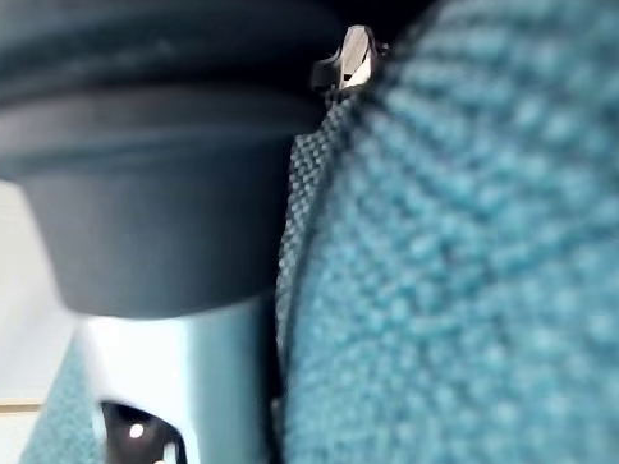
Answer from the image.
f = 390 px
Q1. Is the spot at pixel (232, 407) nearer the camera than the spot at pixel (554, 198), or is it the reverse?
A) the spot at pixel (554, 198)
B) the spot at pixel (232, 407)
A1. A

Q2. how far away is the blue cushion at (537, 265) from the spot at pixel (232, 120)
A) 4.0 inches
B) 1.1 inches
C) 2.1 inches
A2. C

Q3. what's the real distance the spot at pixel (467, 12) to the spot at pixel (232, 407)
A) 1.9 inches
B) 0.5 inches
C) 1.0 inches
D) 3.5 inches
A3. D

